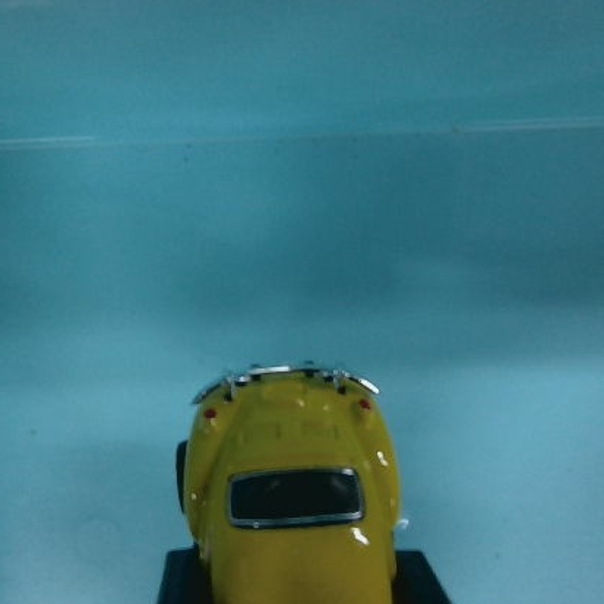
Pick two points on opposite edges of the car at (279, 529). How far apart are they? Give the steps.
Physical span ≈ 4.3 cm
Edges: (190, 529), (392, 529)
Span in the image = 392 - 190 = 202 px
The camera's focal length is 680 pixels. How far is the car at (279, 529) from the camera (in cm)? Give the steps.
Depth = focal length · physical span / span in the image = 680 · 4.3 / 202 = 14.5 cm
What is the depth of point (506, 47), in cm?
16.1
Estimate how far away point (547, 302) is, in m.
0.198
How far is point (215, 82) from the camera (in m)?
0.173
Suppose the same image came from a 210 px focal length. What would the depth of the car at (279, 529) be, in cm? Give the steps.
Depth = focal length · physical span / span in the image = 210 · 4.3 / 202 = 4.5 cm
